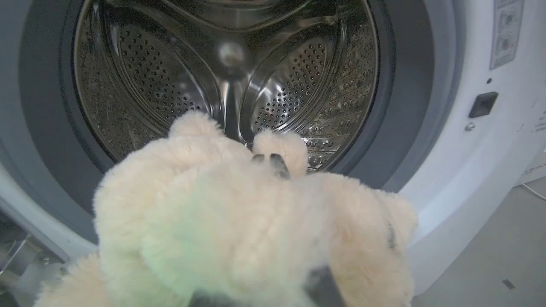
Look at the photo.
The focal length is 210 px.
- proximity winner the spot at x=350, y=156 vs the spot at x=495, y=117: The spot at x=495, y=117
- point-to-point distance the spot at x=471, y=27–the spot at x=362, y=161: 164 mm
- distance camera to the spot at x=362, y=161: 263 mm
- camera-to-spot at x=469, y=106 distance: 172 mm
